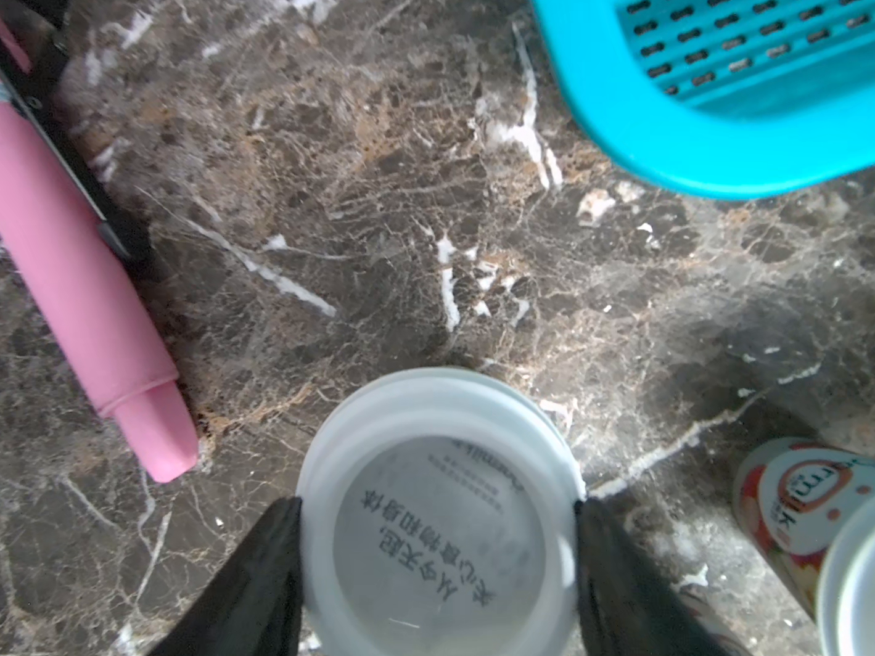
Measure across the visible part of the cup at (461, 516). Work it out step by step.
True size: about 5.9 cm
Edges: (301, 516), (574, 516)
Size in the image = 574 - 301 = 273 px
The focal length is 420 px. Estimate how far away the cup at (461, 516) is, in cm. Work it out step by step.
Depth = focal length * true size / size in the image = 420 * 5.9 / 273 = 9.1 cm
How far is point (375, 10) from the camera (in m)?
0.190
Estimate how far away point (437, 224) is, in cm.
18.5
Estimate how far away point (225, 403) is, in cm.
19.6
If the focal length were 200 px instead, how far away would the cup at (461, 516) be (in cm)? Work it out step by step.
Depth = focal length * true size / size in the image = 200 * 5.9 / 273 = 4.3 cm
